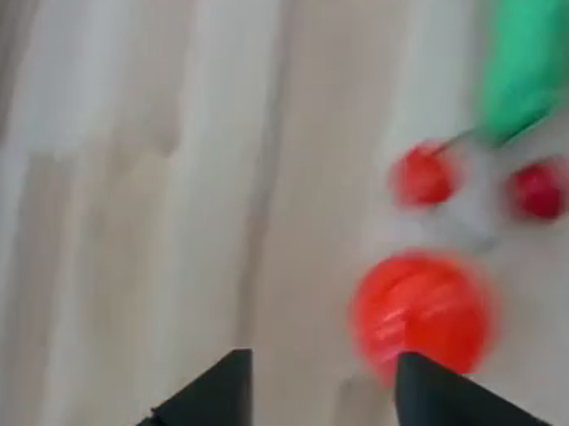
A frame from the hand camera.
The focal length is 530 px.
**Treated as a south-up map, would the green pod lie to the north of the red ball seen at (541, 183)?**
no

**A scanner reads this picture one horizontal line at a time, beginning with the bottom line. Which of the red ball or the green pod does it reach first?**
the red ball

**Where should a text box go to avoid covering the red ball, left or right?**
left

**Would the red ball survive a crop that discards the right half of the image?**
no

